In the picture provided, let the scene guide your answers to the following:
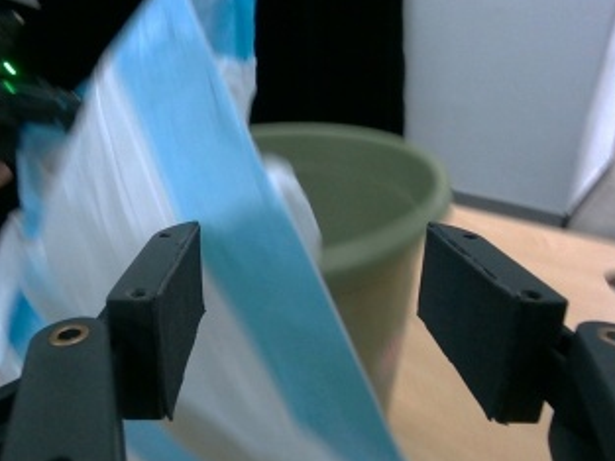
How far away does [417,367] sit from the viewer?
37.3 centimetres

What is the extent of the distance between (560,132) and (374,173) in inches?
65.89

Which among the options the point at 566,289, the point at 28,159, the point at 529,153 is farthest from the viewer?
the point at 529,153

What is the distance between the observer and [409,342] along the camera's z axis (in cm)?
40.0

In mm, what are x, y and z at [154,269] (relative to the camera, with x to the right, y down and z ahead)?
(-31, 8, 84)

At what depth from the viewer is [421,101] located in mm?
1960

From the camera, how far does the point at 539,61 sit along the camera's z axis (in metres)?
1.630

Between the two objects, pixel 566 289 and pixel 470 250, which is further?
pixel 566 289

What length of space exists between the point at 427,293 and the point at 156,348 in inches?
3.15

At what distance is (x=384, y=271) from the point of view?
18.9 cm

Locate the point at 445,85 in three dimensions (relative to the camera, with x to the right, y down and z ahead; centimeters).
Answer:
(58.3, -62.1, 186.7)

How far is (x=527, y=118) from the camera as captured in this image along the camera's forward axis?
1729mm

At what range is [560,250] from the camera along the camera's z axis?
0.528 metres

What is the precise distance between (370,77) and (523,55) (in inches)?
22.09

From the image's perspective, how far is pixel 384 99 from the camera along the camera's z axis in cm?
178.3

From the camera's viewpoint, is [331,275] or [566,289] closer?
[331,275]

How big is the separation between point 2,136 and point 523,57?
1.815 m

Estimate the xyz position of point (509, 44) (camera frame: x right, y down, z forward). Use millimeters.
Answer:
(757, -702, 1660)

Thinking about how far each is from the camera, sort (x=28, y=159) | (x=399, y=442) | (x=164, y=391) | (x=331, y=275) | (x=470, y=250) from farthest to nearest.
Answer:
(x=399, y=442) → (x=28, y=159) → (x=331, y=275) → (x=470, y=250) → (x=164, y=391)

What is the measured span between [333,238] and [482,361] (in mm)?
261

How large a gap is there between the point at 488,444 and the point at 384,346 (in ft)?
0.492

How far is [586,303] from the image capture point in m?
0.439

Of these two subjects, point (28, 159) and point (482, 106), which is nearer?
point (28, 159)
